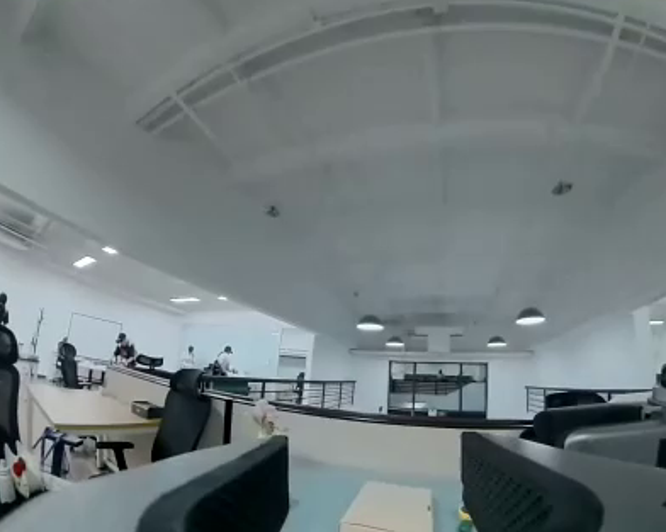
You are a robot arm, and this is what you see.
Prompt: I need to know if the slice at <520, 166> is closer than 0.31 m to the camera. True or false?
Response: I don't see a slice.

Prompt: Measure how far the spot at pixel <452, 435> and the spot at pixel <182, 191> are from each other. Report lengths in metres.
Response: About 3.54 m, straight-line.

